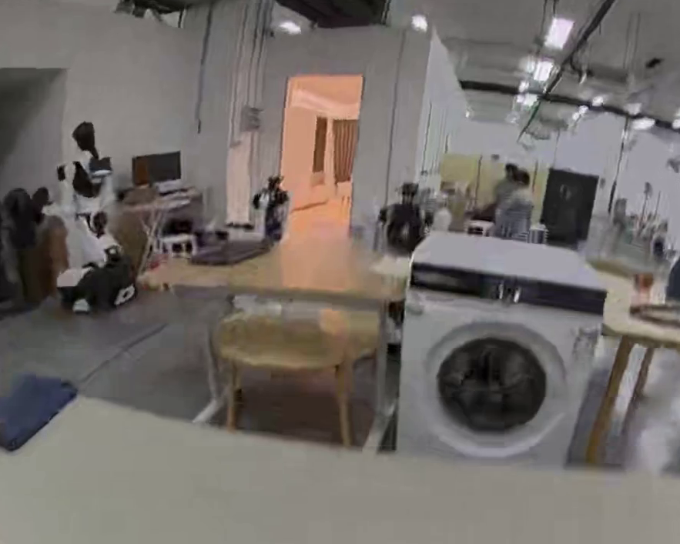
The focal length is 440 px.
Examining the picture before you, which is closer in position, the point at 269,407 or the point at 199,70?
the point at 269,407

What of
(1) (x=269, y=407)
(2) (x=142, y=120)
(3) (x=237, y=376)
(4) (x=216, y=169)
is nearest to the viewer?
(3) (x=237, y=376)

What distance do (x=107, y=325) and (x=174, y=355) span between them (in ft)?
3.26

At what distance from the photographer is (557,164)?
22.442 feet

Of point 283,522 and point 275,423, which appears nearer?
point 283,522

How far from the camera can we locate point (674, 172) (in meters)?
5.93

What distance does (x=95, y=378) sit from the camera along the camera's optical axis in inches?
94.86

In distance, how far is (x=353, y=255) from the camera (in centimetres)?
182.7

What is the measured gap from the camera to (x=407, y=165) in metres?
6.03

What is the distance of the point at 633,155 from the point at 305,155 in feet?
17.46

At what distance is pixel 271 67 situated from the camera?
6.30 metres

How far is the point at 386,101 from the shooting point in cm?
595.5

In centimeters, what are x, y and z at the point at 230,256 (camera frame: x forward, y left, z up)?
(175.3, 43.4, 7.4)

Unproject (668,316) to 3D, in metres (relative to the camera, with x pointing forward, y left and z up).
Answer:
(1.206, -1.112, -0.096)

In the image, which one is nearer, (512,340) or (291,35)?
(512,340)

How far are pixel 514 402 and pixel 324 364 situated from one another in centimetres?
67.2

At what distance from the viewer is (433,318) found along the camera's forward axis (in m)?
1.26

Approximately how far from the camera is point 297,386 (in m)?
2.26

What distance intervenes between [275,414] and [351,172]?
486.2cm

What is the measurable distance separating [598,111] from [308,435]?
729.4cm

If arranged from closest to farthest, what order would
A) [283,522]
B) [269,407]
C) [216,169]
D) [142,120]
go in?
1. [283,522]
2. [269,407]
3. [142,120]
4. [216,169]

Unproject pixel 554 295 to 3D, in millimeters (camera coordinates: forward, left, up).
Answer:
(1125, -593, -49)

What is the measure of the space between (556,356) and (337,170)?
5746 millimetres
